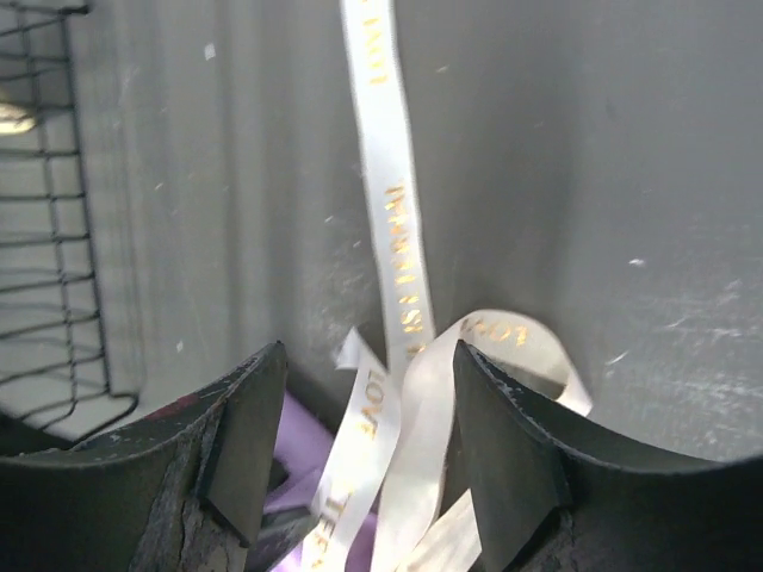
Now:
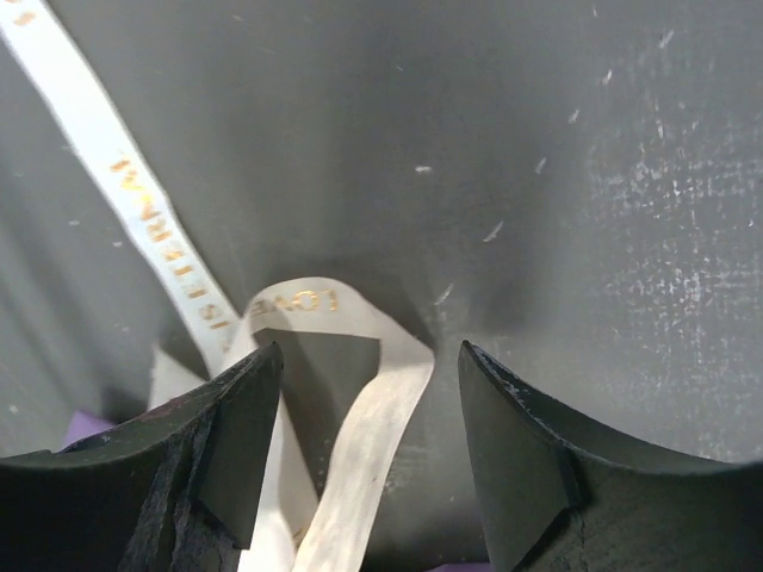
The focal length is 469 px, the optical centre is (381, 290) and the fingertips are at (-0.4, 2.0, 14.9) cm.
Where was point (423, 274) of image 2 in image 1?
[607, 338]
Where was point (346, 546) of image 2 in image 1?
[468, 538]
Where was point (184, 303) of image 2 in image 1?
[391, 303]
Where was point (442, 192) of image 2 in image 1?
[646, 282]
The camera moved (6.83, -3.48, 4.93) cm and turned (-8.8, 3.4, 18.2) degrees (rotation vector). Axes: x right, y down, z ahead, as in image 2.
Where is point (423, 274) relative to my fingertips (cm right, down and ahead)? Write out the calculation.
Match in image 1: (607, 338)
Lens distortion: small
Without the rotation = (607, 338) rotated by (8.8, -3.4, -18.2) degrees = (568, 199)
Parallax in x = 568 − 423 = 145 px
Pixels from centre = 568 − 381 = 187 px
Depth = (focal length × move right − pixels from centre × move ahead) ÷ parallax = (469 × 6.83 − 187 × 4.93) ÷ 145 = (3203.27 − 921.91) ÷ 145 = 2281.36 ÷ 145 = 15.7 cm
Right of the camera = (x − centre x) × depth ÷ focal length = (423 − 381) × 15.7 ÷ 469 = 1.4 cm
Down from the camera = (y − centre y) × depth ÷ focal length = (274 − 290) × 15.7 ÷ 469 = -0.5 cm
Offset = (right, down, depth) − fingertips = (1.4, -0.5, 15.7) − (-0.4, 2.0, 14.9) = (1.8, -2.5, 0.8) cm
Is that point where the fingertips would close? no
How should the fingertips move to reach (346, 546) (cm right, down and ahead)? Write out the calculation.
Match in image 1: (468, 538)
Lens distortion: small
Without the rotation = (468, 538) rotated by (8.8, -3.4, -18.2) degrees = (492, 419)
Parallax in x = 492 − 346 = 146 px
Pixels from centre = 492 − 381 = 111 px
Depth = (focal length × move right − pixels from centre × move ahead) ÷ parallax = (469 × 6.83 − 111 × 4.93) ÷ 146 = (3203.27 − 547.23) ÷ 146 = 2656.04 ÷ 146 = 18.2 cm
Right of the camera ≈ -1.4 cm
Down from the camera ≈ 10.1 cm
Offset = (right, down, depth) − fingertips = (-1.4, 10.1, 18.2) − (-0.4, 2.0, 14.9) = (-1.0, 8.1, 3.3) cm
Is that point where the fingertips would close? no
